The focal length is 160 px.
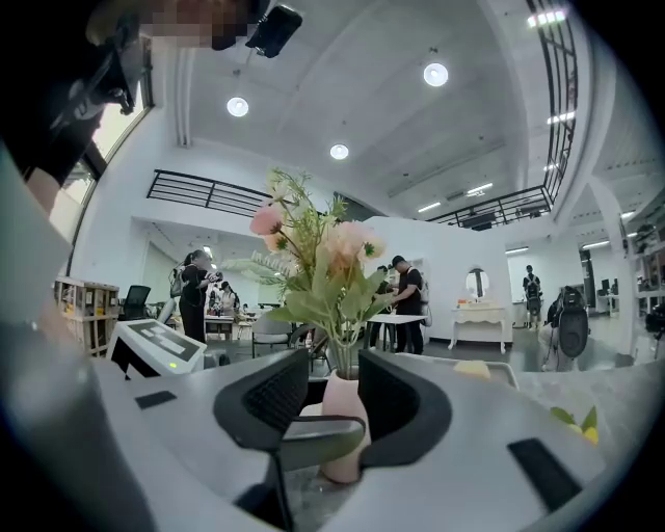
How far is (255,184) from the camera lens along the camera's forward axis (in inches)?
142.94

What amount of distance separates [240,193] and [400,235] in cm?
411.5

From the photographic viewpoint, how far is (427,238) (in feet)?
10.358

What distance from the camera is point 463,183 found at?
459.0cm

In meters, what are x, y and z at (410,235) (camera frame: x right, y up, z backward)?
(1.856, 0.829, -3.472)

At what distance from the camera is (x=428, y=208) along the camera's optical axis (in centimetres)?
639.3

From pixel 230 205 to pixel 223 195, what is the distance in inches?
13.04

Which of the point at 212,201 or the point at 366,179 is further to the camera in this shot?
the point at 366,179

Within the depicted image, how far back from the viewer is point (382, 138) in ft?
12.465

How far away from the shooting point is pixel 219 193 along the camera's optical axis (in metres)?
3.042

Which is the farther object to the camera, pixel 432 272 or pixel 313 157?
pixel 313 157

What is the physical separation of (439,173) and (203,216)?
7.294 m

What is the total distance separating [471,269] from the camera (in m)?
2.398

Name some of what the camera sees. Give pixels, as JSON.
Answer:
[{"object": "vase", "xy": [342, 396]}]

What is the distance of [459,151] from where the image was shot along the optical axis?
3480mm

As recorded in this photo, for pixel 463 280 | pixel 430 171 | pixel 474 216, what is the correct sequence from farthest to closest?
pixel 430 171, pixel 474 216, pixel 463 280

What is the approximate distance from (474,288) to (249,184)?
18.358ft

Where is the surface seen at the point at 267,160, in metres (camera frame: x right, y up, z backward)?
(-1.913, 3.198, -3.832)
